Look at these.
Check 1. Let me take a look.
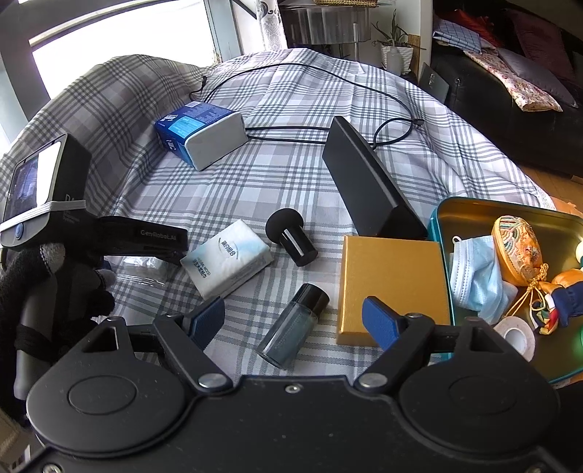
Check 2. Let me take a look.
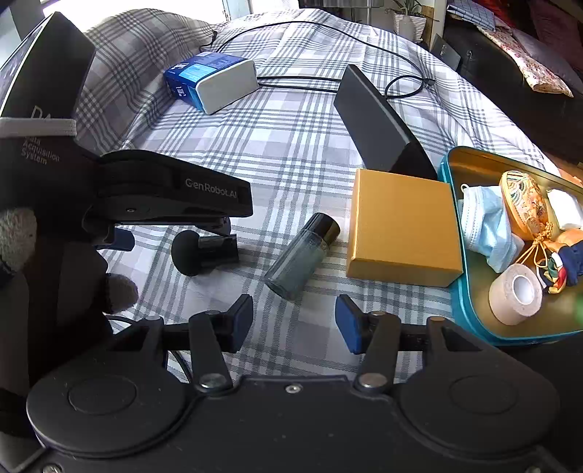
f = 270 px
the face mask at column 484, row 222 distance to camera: 184 mm.
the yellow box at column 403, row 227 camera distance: 189 mm.
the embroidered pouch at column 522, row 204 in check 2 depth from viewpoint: 188 mm.
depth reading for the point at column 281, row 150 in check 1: 387 mm.
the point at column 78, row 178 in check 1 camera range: 145 mm.
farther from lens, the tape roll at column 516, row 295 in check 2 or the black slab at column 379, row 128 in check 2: The black slab.
